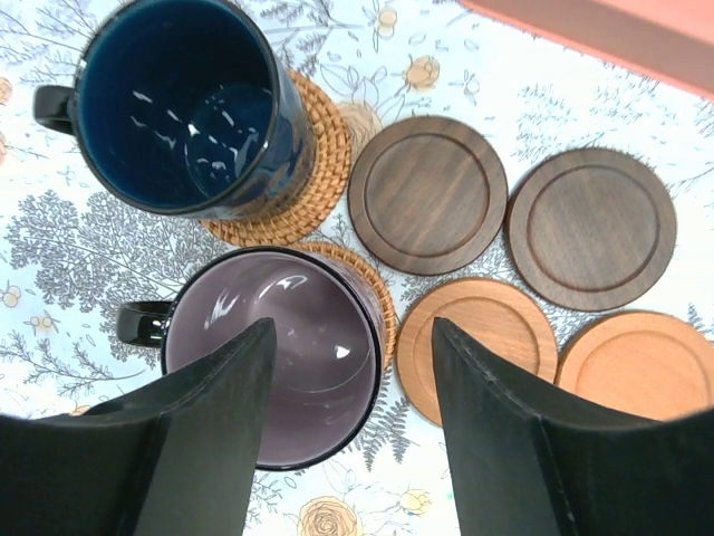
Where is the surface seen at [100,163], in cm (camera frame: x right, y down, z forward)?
(-10.6, -4.5, 17.9)

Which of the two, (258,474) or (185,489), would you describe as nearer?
(185,489)

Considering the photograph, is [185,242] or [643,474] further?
[185,242]

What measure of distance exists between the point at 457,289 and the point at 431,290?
0.050 ft

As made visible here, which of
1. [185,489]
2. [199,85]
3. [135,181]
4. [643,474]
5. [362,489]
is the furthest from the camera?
[362,489]

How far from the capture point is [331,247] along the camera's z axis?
25.5 centimetres

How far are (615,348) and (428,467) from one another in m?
0.125

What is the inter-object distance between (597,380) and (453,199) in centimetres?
12.8

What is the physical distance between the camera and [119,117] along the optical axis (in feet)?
0.643

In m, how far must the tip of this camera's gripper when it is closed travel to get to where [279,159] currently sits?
0.080

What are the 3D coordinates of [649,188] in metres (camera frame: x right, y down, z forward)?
(0.157, -0.046, 0.233)

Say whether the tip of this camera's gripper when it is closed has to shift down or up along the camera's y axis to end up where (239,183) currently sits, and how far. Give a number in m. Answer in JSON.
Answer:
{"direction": "up", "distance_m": 0.054}

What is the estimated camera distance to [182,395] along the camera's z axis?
0.272ft

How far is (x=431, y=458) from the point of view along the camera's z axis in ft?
0.849

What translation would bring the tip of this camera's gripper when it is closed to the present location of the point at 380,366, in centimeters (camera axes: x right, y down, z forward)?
(1.0, 1.6, 1.6)

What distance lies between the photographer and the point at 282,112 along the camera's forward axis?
170 mm

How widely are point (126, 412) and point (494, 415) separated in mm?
65

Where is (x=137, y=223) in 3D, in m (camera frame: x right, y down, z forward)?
(-0.139, -0.031, 0.275)

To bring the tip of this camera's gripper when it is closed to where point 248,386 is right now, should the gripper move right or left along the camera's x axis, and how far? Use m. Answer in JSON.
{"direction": "left", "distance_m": 0.026}

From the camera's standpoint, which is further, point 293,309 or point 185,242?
point 185,242

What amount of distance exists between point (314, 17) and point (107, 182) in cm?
15.9

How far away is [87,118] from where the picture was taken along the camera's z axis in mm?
181

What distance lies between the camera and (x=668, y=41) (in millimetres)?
211

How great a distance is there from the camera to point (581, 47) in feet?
0.782

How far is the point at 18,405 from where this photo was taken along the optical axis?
0.290m

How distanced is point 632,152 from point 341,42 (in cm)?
17.5

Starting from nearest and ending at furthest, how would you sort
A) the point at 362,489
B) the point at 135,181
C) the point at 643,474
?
the point at 643,474
the point at 135,181
the point at 362,489
